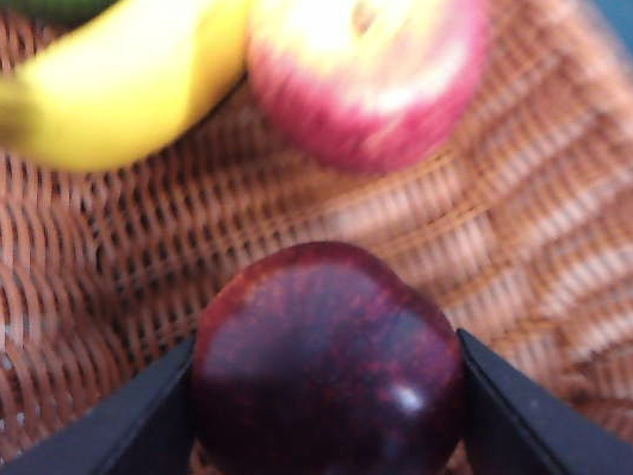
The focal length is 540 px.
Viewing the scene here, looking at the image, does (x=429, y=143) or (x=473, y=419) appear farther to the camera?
(x=429, y=143)

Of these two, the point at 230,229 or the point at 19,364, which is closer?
the point at 19,364

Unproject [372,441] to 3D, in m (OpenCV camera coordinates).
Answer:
(0.009, 0.034, 0.091)

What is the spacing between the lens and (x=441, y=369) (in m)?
0.097

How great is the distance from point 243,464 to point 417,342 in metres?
0.037

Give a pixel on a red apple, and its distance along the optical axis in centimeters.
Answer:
(367, 52), 13.8 centimeters

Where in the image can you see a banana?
[119, 87]

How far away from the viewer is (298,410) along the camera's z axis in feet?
0.301

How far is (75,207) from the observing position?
0.184m

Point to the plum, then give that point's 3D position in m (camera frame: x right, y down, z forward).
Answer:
[328,377], at (0.002, 0.024, 0.092)

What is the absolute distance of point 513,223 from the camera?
0.597ft

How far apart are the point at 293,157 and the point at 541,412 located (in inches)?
5.25

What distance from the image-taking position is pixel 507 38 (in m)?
0.168

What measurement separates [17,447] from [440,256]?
134mm

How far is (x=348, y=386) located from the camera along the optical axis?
0.092 m

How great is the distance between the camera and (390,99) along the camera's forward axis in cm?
13.6

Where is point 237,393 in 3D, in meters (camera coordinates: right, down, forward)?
(-0.014, 0.027, 0.096)

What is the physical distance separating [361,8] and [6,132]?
0.091 metres

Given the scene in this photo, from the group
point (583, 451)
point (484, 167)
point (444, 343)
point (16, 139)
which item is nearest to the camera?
point (583, 451)

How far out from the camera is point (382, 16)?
139mm
